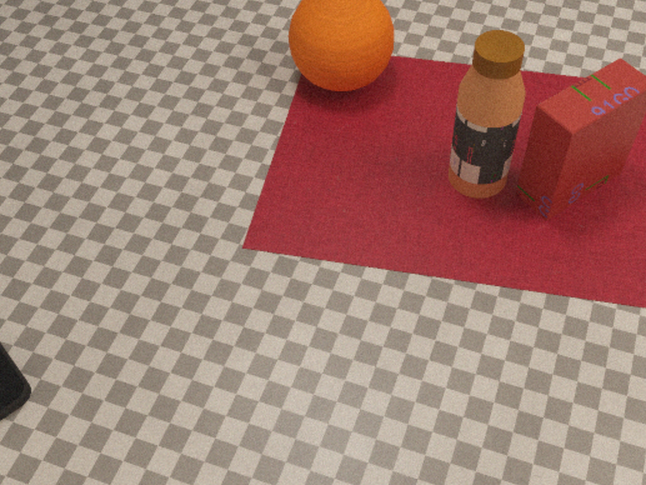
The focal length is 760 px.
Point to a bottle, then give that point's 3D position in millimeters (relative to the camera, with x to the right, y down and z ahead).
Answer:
(487, 115), at (103, -79, 476)

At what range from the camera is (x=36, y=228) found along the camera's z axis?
54.4 centimetres

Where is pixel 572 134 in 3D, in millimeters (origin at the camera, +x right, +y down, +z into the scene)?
(150, -65, 456)

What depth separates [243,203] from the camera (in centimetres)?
54.9

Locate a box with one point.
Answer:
(582,138)

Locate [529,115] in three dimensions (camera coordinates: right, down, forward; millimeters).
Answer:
(159, -98, 586)

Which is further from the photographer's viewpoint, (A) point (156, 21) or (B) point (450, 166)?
(A) point (156, 21)

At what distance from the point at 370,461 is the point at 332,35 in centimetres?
30.1

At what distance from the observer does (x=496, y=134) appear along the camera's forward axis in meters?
0.489

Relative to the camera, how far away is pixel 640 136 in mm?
567

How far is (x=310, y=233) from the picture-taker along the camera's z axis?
1.734 ft

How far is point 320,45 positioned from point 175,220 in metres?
0.164

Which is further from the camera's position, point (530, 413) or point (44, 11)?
point (44, 11)

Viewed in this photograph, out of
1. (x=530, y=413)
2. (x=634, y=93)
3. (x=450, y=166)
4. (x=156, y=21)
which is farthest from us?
(x=156, y=21)

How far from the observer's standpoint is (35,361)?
480mm

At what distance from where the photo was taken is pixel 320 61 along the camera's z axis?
0.565 m

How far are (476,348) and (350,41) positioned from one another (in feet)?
0.783

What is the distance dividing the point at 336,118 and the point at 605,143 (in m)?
0.203

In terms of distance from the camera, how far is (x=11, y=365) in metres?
0.471
